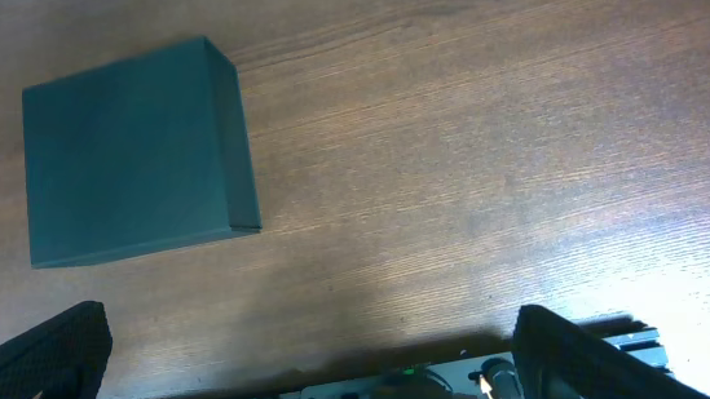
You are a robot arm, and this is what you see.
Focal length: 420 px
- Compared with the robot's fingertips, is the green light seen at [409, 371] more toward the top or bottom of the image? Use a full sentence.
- The green light seen at [409, 371] is nearer the bottom of the image than the robot's fingertips.
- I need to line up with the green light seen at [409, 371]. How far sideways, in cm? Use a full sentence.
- The sideways correction needed to align the end effector with the green light seen at [409, 371] is 8.4 cm right.
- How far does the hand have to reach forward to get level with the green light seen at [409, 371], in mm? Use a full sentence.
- Along the tool axis, the green light seen at [409, 371] sits beyond the tool tip by 184 mm.
